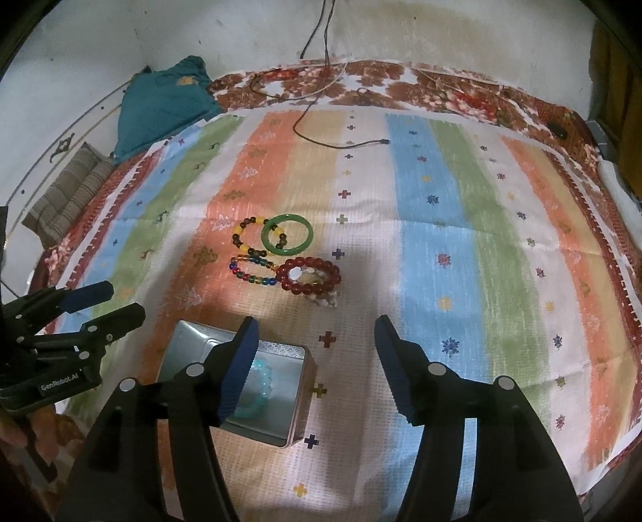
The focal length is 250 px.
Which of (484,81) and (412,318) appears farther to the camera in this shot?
(484,81)

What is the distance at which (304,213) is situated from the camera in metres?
0.36

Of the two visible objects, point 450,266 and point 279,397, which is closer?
point 279,397

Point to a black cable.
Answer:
(319, 143)

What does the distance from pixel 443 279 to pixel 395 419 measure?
0.18m

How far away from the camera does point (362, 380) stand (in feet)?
0.76

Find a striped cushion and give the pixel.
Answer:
[66, 197]

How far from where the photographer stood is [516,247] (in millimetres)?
298

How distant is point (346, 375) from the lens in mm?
236

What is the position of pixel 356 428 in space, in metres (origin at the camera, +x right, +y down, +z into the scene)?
(0.036, 0.162, 0.202)

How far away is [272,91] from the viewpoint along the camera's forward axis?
2.182ft

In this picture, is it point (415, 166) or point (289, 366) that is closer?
point (289, 366)

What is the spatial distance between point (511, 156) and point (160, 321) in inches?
30.94

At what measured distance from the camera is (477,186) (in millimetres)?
373

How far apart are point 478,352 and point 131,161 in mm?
946

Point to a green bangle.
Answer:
(286, 234)

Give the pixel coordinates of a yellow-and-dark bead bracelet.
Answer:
(247,237)

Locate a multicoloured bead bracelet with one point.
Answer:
[253,271]

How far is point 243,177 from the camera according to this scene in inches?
16.94

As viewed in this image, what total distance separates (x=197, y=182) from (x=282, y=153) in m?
0.18

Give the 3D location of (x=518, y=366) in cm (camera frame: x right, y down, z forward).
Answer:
(24.2, 12.7, 20.8)

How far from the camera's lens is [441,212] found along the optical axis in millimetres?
341

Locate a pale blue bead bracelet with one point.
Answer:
(257,382)
